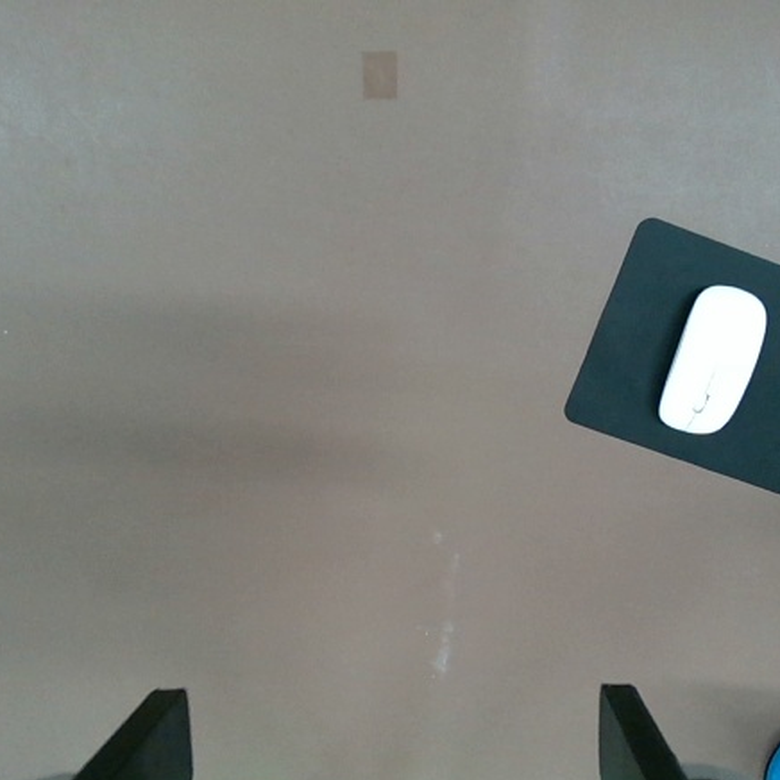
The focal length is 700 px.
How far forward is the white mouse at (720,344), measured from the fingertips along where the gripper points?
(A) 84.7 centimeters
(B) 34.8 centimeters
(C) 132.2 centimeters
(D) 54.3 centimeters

B

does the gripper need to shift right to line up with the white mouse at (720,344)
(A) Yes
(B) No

A

